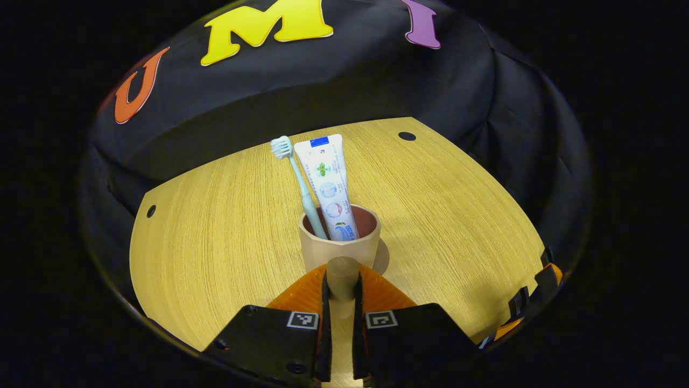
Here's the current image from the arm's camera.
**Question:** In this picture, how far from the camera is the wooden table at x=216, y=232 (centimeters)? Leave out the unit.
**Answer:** 31.8

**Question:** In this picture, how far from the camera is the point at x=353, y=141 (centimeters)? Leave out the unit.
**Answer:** 49.2

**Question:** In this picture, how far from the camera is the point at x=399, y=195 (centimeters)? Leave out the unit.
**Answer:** 37.4

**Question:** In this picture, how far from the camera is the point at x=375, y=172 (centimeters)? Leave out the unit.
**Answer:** 42.1

